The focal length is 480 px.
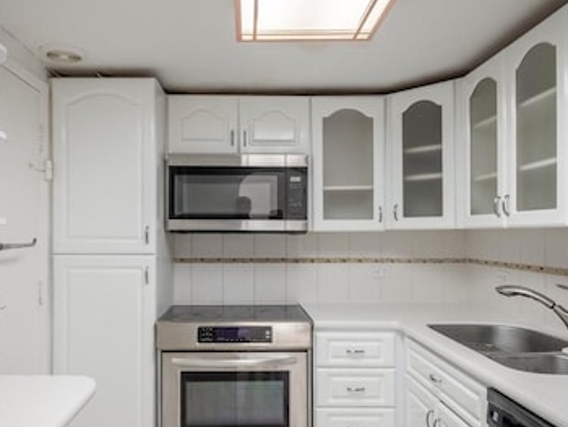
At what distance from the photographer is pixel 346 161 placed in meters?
2.75

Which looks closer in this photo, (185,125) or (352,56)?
(352,56)

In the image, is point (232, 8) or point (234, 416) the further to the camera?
point (234, 416)

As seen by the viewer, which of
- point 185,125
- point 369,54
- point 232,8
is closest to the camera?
point 232,8

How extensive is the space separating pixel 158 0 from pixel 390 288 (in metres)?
2.08

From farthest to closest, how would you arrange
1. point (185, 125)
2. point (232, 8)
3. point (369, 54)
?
1. point (185, 125)
2. point (369, 54)
3. point (232, 8)

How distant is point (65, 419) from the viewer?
3.28 ft

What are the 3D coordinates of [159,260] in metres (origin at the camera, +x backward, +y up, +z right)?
(-2.46, -0.25, -0.66)

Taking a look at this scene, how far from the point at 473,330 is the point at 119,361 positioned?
69.1 inches

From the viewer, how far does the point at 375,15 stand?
1796 millimetres

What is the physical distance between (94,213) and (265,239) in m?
1.03

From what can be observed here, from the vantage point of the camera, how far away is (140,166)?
2.38 metres

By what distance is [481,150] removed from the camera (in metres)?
2.35

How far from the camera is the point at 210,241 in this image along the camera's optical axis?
9.55 feet

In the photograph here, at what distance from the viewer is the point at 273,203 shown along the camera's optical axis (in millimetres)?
2549

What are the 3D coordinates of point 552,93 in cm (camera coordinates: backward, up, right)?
(-178, 41, 93)

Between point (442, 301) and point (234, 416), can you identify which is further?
point (442, 301)

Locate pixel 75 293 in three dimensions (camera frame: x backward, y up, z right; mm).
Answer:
(-2287, -396, -1037)

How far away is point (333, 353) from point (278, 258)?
2.52 feet

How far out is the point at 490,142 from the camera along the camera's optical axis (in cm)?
225

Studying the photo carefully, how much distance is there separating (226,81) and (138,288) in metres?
1.17

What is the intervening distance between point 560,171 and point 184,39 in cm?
151

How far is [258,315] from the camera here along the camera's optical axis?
97.6 inches
